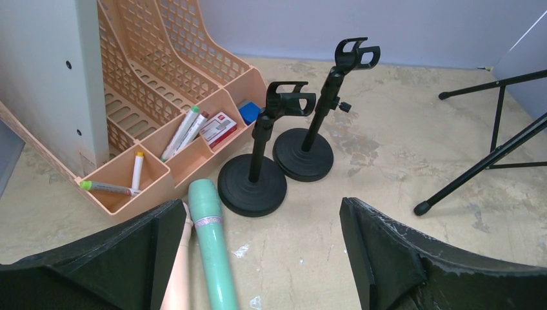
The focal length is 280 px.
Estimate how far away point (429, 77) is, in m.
0.743
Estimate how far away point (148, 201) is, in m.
0.347
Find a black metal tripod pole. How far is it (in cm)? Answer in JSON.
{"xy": [467, 174], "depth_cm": 43.9}
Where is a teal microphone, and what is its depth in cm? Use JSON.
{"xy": [204, 200], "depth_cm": 38.4}
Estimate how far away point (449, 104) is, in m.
0.687
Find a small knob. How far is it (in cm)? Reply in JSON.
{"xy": [344, 106], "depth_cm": 39.4}
